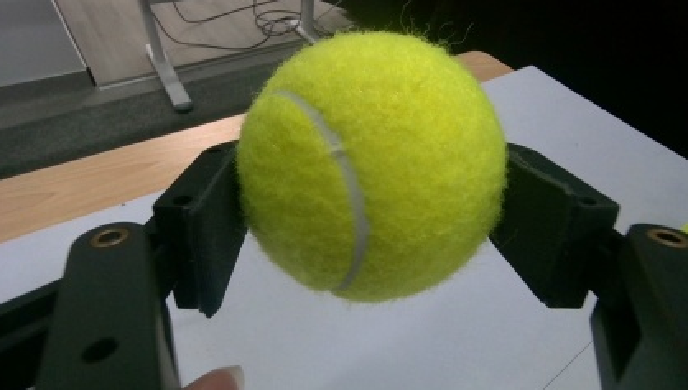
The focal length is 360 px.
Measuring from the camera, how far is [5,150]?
118.7 cm

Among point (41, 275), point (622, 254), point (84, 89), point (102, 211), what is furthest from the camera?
point (84, 89)

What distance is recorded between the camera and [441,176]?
0.077 meters

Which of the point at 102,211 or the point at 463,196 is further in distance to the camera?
the point at 102,211

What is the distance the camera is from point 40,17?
118.1cm

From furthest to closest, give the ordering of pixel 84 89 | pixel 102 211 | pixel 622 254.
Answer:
1. pixel 84 89
2. pixel 102 211
3. pixel 622 254

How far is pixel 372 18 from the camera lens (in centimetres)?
187.5

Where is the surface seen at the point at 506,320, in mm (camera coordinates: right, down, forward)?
(127, 98, 279)

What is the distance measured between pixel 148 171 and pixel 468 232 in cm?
36.3

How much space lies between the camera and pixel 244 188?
94 mm

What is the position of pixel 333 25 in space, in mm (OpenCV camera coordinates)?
(-62, -974, 2047)

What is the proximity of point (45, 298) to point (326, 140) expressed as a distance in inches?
2.44

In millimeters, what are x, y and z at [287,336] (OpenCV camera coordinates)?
(-40, 99, 249)

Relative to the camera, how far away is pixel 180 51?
1.711 metres

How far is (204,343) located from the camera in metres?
0.239

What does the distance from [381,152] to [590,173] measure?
1.433ft

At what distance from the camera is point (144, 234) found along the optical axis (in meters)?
0.073

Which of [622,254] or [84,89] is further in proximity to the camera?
[84,89]

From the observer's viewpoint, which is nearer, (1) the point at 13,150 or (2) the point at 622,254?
(2) the point at 622,254

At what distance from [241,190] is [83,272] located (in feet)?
0.136

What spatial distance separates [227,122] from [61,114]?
131.2 cm

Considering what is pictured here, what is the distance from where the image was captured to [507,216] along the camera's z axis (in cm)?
9.9

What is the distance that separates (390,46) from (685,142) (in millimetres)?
1146
